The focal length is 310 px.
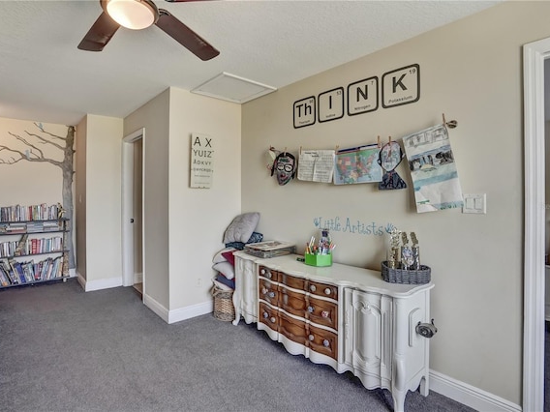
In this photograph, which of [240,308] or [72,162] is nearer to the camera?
[240,308]

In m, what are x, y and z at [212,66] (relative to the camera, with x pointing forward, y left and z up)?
(2.57, 0.53, 1.18)

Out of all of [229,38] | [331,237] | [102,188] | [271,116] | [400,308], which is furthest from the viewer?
[102,188]

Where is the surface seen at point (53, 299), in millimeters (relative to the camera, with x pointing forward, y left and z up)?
(3706, 2751, -1160)

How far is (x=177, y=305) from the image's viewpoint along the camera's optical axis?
310cm

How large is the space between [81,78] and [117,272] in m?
2.65

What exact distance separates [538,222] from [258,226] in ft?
7.68

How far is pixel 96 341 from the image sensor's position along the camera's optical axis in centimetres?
265

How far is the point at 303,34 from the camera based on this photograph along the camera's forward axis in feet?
6.86

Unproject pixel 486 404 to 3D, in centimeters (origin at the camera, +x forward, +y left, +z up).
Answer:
(185, -124, -117)

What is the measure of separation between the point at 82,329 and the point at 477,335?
326cm

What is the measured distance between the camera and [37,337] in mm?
2713

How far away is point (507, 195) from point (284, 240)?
1854 millimetres

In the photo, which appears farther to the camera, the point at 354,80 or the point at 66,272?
the point at 66,272

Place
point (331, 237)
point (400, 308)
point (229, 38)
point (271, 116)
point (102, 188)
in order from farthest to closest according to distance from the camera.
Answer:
point (102, 188) → point (271, 116) → point (331, 237) → point (229, 38) → point (400, 308)

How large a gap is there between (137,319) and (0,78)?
2.64m

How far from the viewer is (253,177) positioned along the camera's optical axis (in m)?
3.45

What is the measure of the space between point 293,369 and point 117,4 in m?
2.45

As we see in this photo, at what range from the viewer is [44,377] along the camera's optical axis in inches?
83.0

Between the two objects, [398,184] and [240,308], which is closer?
[398,184]

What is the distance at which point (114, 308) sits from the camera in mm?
3442

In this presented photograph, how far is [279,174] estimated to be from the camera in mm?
3027

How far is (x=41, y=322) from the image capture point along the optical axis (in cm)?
302
